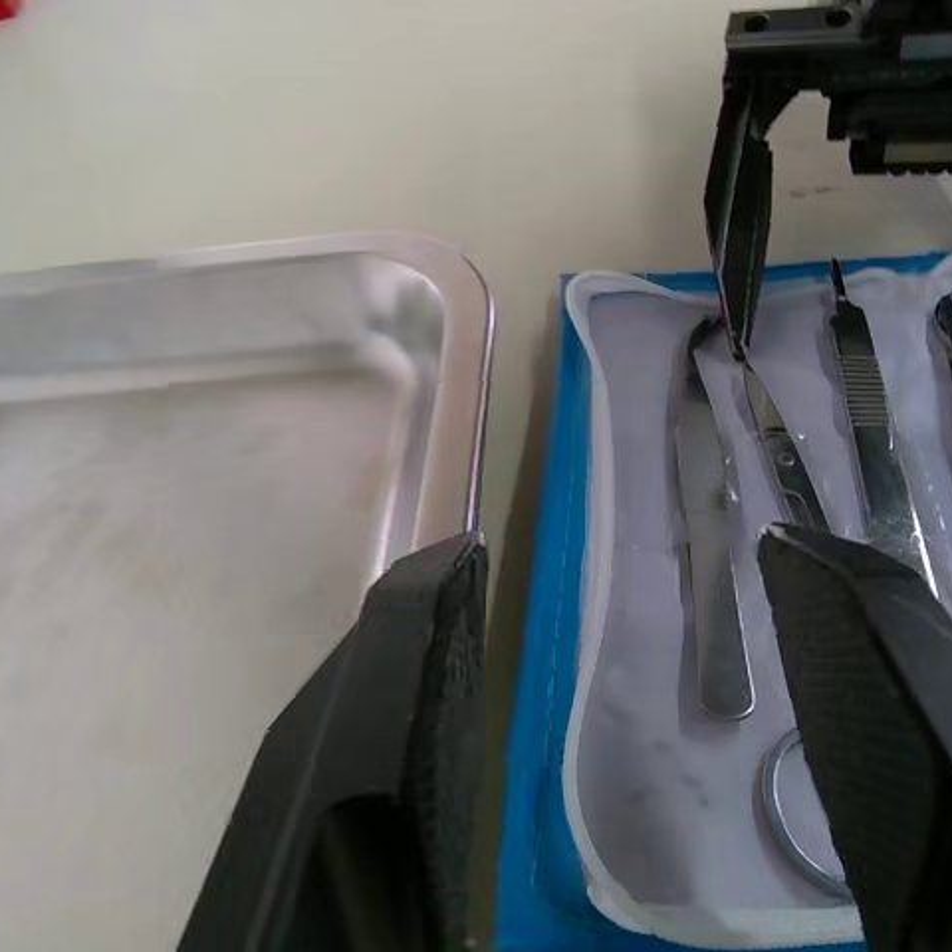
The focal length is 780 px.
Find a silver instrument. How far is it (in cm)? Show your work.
Pixel: (711, 494)
Edges: (686, 524), (739, 518)
Size in the image = √((739 - 686)² + (524 - 518)²) = 53 px
Real size ≈ 1.1 cm
Depth = focal length × real size / size in the image = 780 × 1.1 / 53 = 16.2 cm
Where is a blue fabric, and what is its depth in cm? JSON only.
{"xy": [546, 913], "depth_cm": 12.0}
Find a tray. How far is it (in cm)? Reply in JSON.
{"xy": [181, 451], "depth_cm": 21.3}
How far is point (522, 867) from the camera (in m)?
0.12
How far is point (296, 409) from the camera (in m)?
0.21
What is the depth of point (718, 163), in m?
0.19
